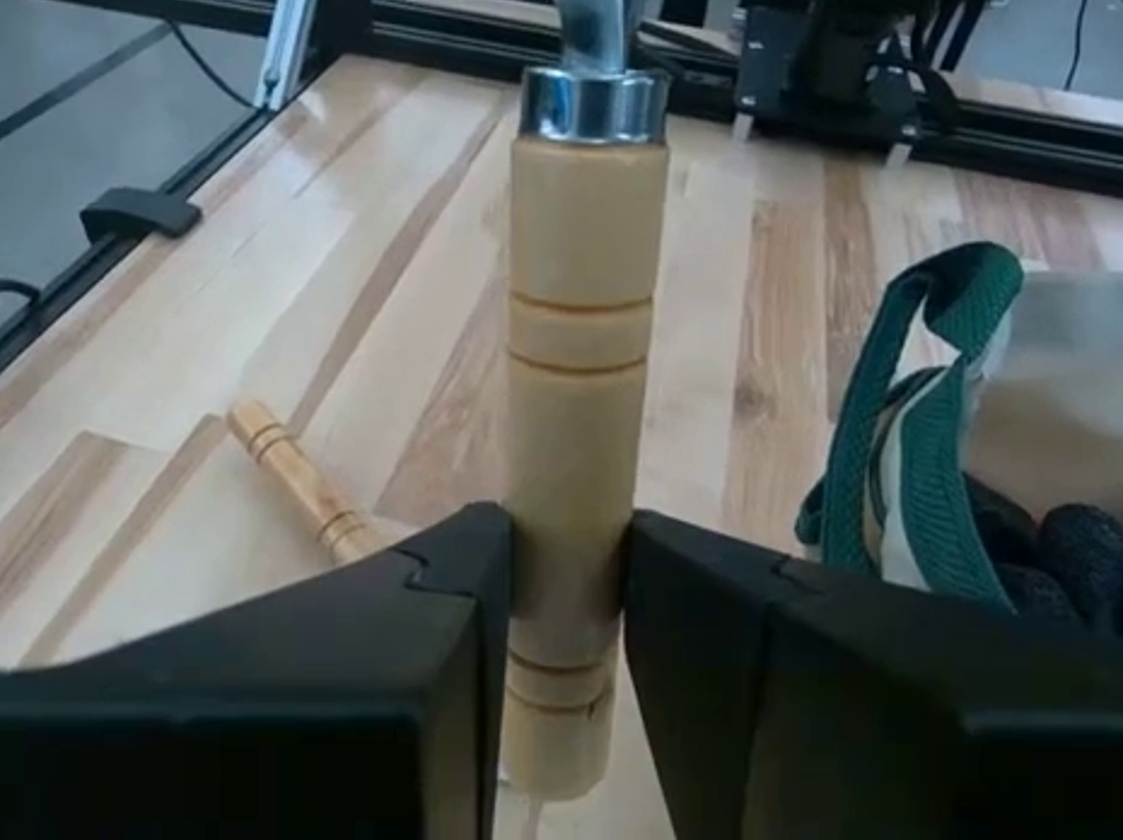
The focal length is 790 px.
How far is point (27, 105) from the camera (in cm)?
224.3
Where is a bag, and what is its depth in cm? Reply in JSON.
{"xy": [1087, 406], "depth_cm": 21.0}
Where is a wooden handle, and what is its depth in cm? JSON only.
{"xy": [590, 189], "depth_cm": 8.1}
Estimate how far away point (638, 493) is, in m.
0.324
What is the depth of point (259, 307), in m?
0.390
